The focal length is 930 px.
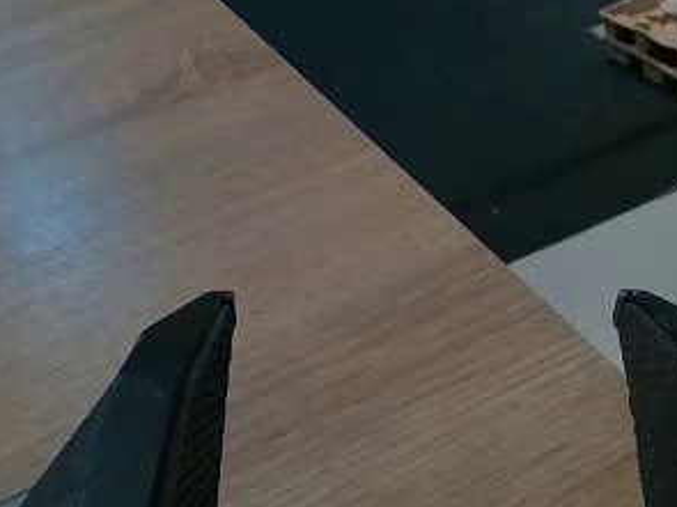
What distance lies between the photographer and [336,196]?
0.296 meters

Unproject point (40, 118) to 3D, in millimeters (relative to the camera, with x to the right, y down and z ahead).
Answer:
(-119, -54, 372)

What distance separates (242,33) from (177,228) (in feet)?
0.458

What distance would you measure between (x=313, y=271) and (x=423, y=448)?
0.239 feet

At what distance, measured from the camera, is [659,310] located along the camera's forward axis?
0.325 ft

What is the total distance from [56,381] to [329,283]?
77 mm

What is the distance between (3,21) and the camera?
462mm

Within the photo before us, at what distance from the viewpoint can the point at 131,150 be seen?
340 millimetres

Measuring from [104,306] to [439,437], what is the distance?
109 mm

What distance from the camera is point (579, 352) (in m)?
0.228

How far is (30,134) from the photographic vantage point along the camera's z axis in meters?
0.363

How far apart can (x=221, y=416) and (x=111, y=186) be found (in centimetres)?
24.0

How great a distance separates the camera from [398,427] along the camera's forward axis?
218mm

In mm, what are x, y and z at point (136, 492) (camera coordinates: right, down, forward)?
(-16, 18, 74)

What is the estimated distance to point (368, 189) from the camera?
296 mm

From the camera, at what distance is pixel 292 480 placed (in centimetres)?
21.0

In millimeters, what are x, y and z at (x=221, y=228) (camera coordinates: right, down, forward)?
(-36, -8, 292)
